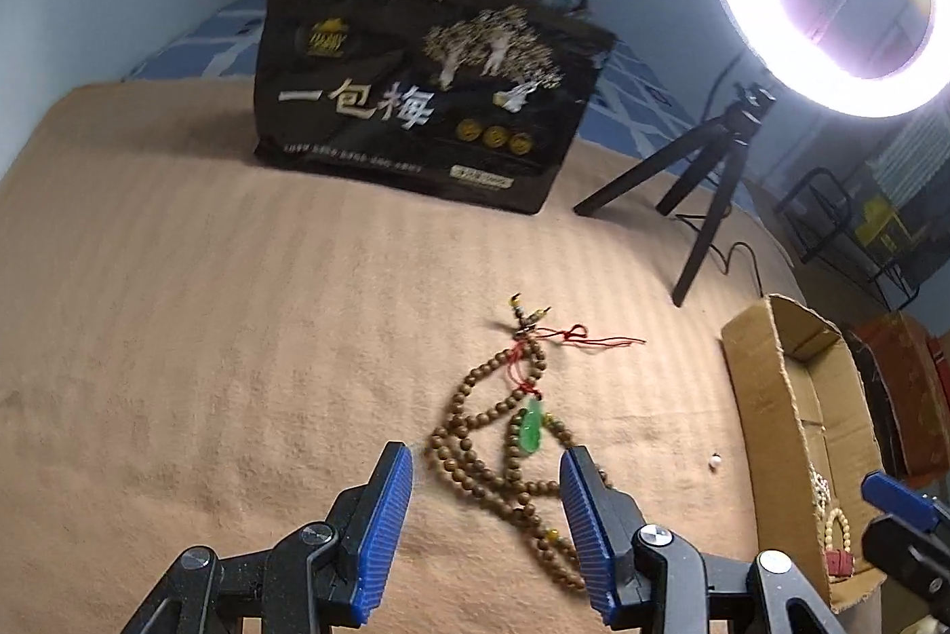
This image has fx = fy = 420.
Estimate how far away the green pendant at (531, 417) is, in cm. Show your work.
Real size ~ 3.1 cm
Opposite edges: (528, 454), (533, 397)
Size in pixels = sqrt((533 - 528)**2 + (454 - 397)**2) = 57 px
Distance from the camera = focal length * real size / size in pixels = 420 * 3.1 / 57 = 22.8 cm
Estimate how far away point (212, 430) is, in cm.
17.1
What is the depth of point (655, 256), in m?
0.366
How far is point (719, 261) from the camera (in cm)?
41.0
